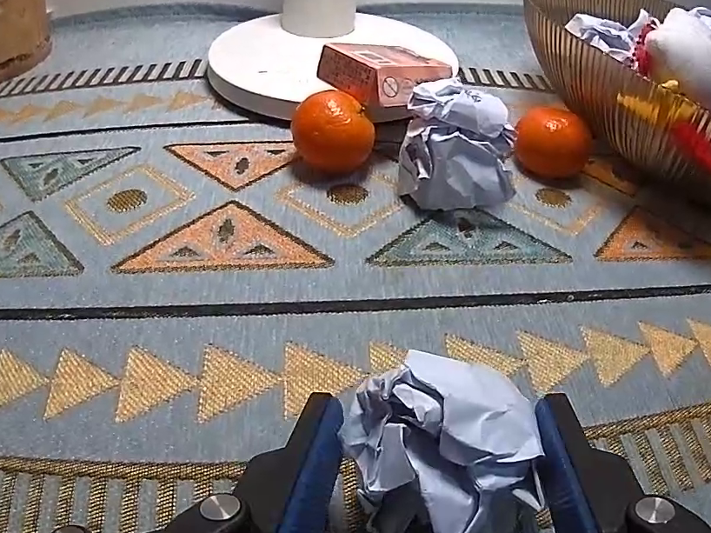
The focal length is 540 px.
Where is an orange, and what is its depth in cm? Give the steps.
Location: (331, 129)
Edge pixels: (298, 152), (364, 114)
Apparent span = √((364 - 298)² + (152 - 114)²) = 76 px
Physical span ≈ 3.3 cm
Depth = focal length × physical span / apparent span = 540 × 3.3 / 76 = 23.4 cm
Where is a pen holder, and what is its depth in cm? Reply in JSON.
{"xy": [12, 20], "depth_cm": 25.0}
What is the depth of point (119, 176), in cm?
21.5
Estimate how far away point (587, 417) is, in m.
0.167
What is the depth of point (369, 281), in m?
0.196
